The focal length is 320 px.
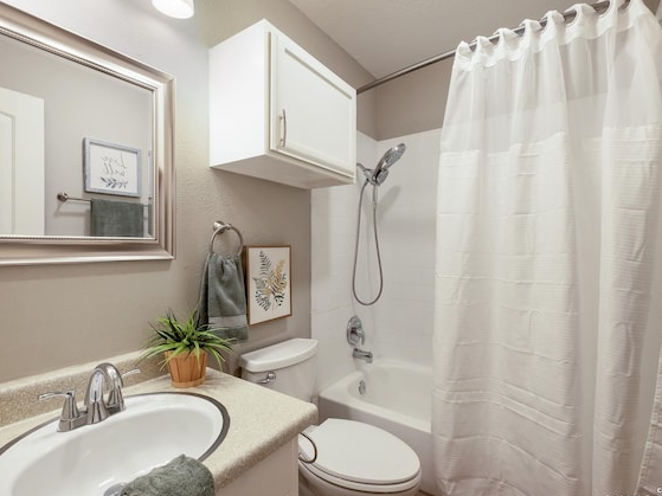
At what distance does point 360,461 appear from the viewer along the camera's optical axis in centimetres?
123

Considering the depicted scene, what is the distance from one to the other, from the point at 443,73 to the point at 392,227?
1034 mm

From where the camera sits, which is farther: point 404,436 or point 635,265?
point 404,436

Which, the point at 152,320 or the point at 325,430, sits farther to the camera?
the point at 325,430

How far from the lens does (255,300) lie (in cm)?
135

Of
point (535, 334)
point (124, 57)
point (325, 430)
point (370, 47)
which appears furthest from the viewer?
point (370, 47)

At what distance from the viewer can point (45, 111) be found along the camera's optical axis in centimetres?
82

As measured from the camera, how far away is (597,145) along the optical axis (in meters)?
1.17

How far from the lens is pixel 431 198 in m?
2.10

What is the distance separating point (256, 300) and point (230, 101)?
77cm

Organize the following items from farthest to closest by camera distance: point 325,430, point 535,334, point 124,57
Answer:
1. point 325,430
2. point 535,334
3. point 124,57

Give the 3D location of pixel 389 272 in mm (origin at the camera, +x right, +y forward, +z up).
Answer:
(408, 2281, -178)

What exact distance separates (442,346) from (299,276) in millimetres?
738

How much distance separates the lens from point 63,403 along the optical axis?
816 mm

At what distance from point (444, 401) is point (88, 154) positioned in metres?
1.53

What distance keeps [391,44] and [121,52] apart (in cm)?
149

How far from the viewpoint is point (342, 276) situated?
6.45 ft

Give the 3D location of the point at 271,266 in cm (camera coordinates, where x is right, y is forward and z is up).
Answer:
(-26, 141, -8)

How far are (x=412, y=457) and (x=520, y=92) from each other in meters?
1.46

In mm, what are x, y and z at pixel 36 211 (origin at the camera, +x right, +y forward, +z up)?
(-747, 807, 92)

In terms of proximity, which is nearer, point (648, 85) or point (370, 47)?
point (648, 85)

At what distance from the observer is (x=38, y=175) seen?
2.66ft

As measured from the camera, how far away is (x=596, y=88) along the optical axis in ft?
3.83
